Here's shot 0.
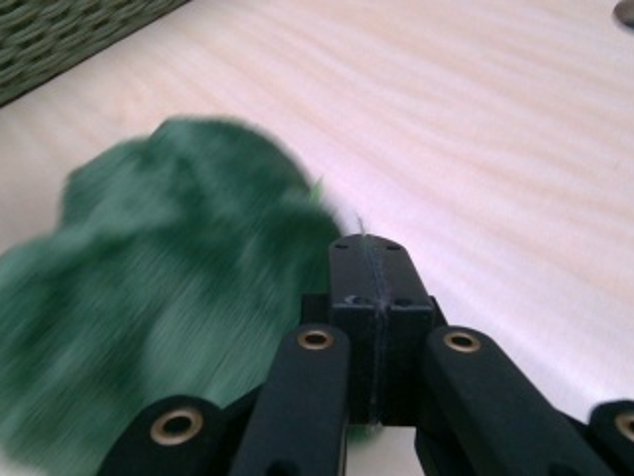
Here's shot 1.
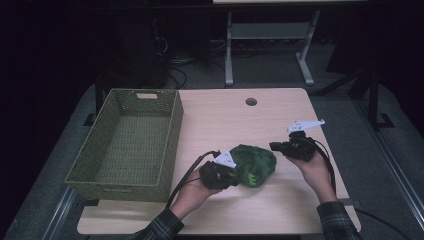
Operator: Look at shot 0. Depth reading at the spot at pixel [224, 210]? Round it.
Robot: 0.14 meters
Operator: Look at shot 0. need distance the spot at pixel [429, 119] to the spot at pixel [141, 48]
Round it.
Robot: 0.23 meters
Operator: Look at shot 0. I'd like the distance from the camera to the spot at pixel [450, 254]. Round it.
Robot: 0.20 meters
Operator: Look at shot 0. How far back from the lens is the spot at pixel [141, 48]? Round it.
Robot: 0.32 meters
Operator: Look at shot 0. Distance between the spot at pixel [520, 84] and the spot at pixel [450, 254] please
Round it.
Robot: 0.13 meters
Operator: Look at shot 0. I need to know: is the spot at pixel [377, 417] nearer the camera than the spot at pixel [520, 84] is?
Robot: yes
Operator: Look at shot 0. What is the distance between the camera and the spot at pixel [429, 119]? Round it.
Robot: 0.24 meters
